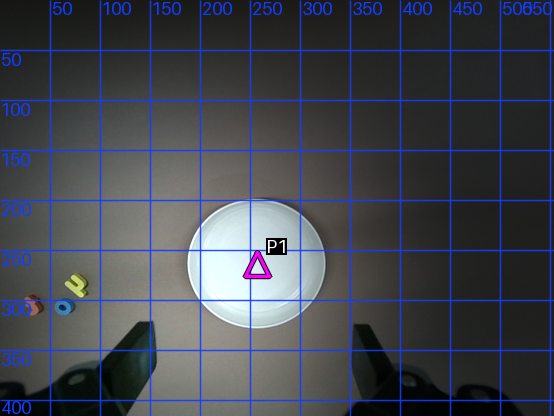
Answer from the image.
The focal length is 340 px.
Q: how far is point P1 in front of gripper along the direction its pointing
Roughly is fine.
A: 335 mm
